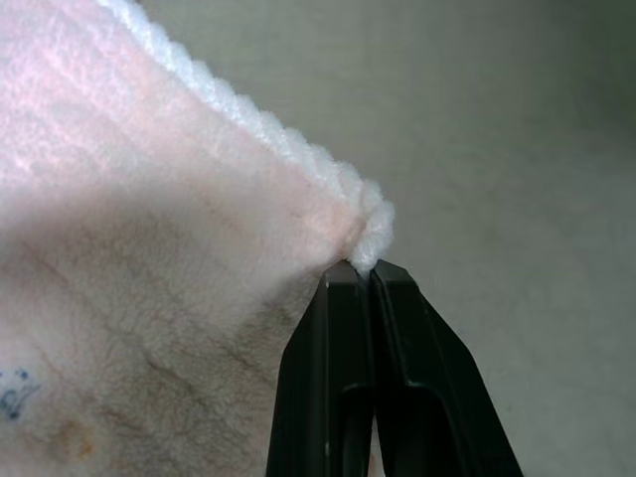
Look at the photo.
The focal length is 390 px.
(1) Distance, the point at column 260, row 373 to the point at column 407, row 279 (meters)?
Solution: 0.040 m
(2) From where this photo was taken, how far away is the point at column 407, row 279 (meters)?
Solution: 0.079 m
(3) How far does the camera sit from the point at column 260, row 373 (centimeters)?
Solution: 8.9 cm
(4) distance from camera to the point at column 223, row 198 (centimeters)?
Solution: 10.1 cm
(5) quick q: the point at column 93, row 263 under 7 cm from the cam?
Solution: no
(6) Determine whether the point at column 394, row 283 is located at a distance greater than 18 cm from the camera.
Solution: no
